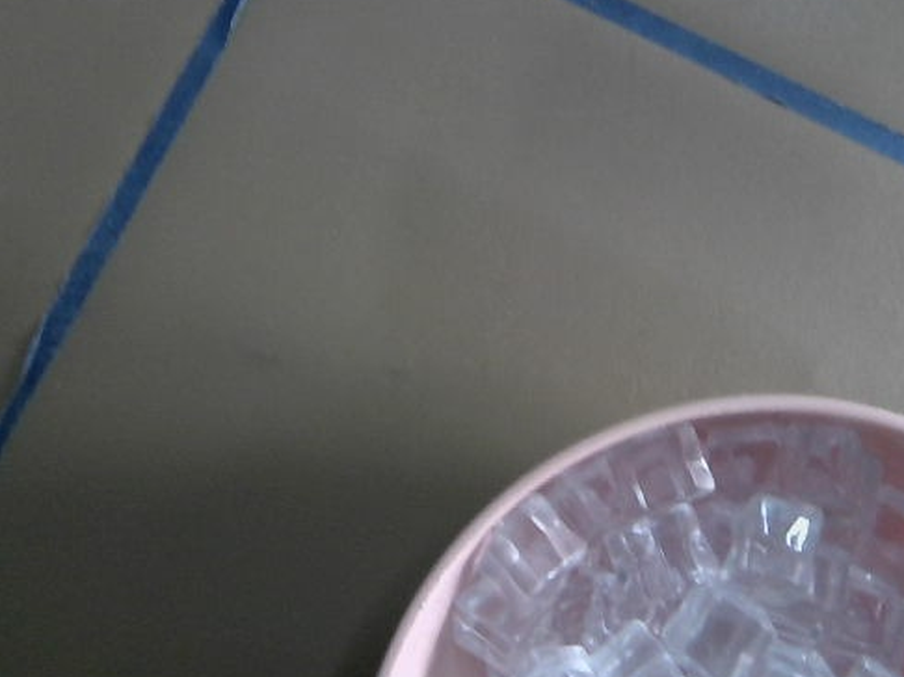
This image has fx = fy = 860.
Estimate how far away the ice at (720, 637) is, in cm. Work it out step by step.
Physical size ≈ 2.5 cm
Opposite edges: (680, 610), (755, 662)
Size in the image = √((755 − 680)² + (662 − 610)²) = 91 px
Depth = focal length × physical size / size in the image = 860 × 2.5 / 91 = 23.6 cm
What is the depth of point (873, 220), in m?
0.315
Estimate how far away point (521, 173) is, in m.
0.315
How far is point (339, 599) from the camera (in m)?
0.306
